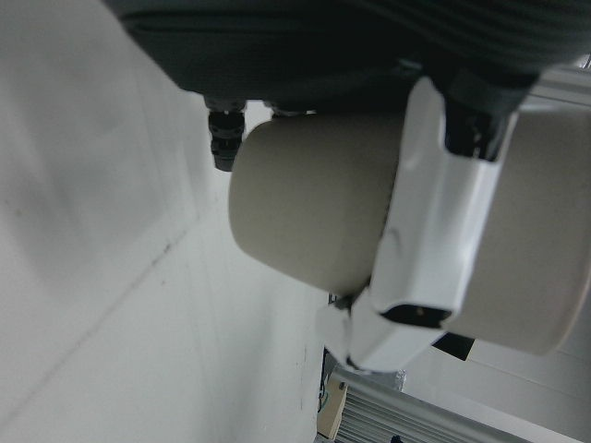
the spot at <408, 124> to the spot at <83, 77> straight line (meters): 0.154
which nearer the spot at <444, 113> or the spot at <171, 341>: spot at <444, 113>
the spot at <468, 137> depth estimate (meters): 0.073
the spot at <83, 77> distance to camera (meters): 0.180
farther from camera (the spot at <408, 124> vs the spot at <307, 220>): spot at <307, 220>
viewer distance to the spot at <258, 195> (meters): 0.120
